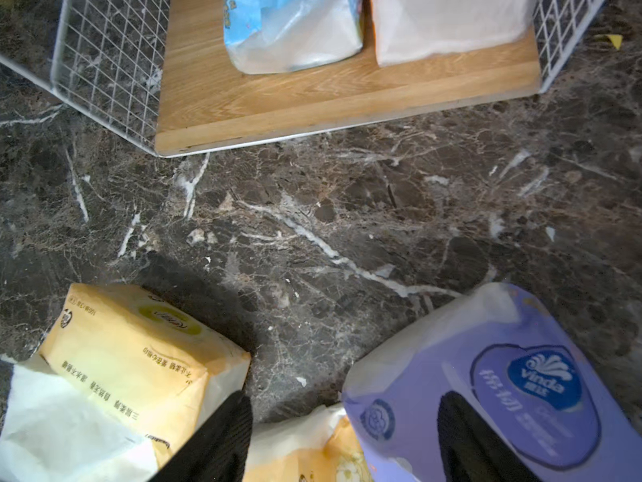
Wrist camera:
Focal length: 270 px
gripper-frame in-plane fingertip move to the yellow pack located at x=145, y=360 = left by 11 cm, down by 4 cm
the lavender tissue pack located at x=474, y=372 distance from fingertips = 6 cm
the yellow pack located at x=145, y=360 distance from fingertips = 13 cm
